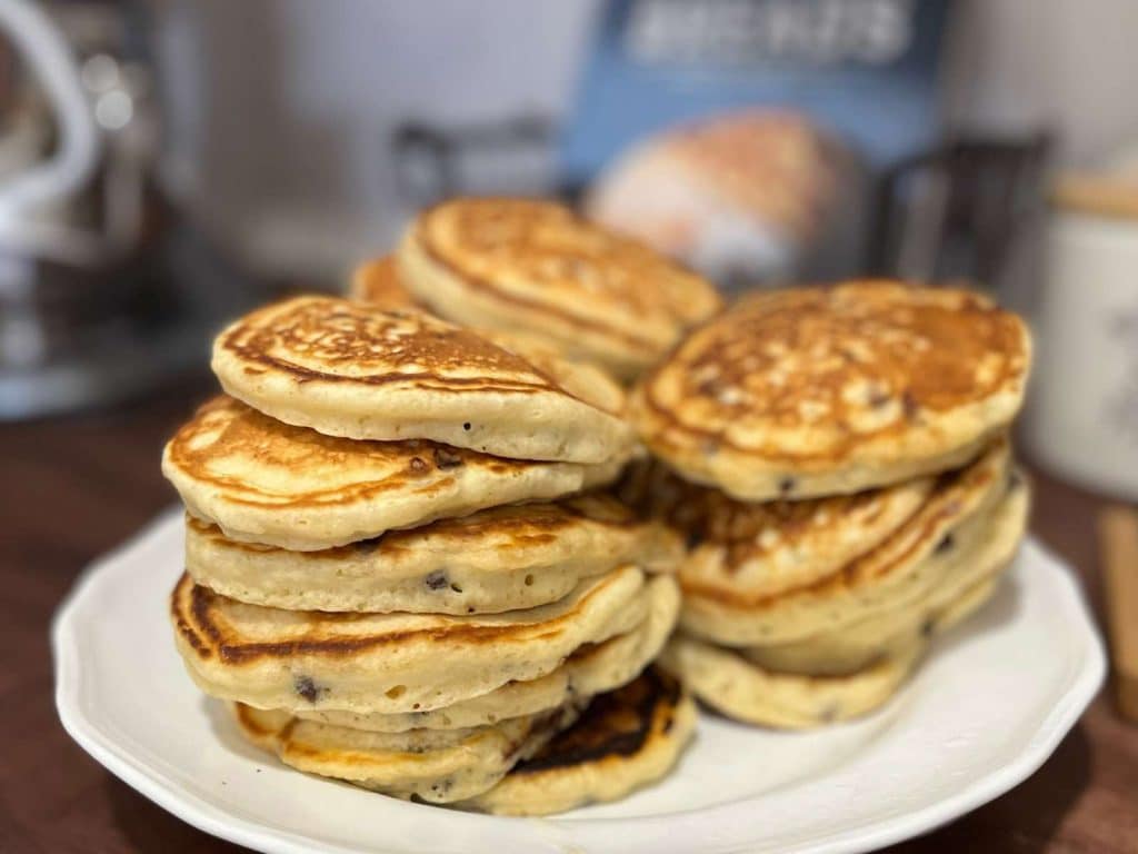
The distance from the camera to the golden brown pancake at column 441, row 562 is 14.1 in.
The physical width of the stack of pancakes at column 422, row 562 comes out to 4.2 in.
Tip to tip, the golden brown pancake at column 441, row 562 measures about 4.0 in.
